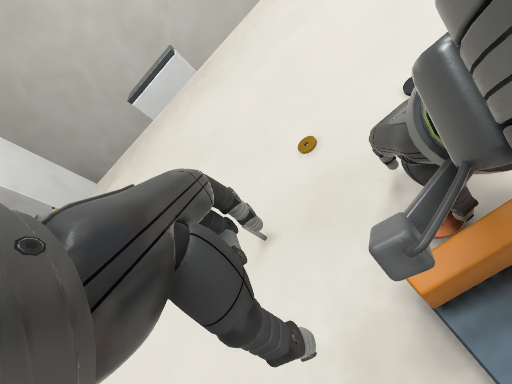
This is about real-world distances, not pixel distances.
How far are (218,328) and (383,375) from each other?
20.8 centimetres

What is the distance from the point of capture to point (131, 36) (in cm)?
261.0

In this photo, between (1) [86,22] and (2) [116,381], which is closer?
(2) [116,381]

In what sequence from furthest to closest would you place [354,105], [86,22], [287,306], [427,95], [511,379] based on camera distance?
[86,22]
[354,105]
[287,306]
[511,379]
[427,95]

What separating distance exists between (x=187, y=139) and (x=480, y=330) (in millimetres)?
788

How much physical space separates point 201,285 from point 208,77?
3.547 feet

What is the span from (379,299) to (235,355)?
7.50 inches

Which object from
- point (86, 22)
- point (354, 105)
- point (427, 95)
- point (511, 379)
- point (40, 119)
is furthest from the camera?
point (40, 119)

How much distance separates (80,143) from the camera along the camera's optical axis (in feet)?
10.22

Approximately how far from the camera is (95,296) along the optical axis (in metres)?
0.05

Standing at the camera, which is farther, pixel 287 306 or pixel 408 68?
pixel 408 68

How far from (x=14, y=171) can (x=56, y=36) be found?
1.48 metres

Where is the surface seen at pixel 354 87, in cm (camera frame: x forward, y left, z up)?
(40.7, -16.7, 17.7)

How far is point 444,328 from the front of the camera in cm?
19.6

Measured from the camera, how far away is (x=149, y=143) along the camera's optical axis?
43.01 inches

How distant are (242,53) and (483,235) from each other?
91.8cm

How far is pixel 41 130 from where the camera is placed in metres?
2.90

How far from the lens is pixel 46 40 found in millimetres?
2440

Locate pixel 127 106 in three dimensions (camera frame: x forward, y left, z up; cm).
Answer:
(301.1, 161.1, 107.2)

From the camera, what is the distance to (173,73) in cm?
210.2

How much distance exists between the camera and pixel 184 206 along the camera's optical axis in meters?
0.09

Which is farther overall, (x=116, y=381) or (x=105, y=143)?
(x=105, y=143)

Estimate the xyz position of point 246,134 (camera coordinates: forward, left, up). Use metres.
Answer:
(0.563, 0.022, 0.135)
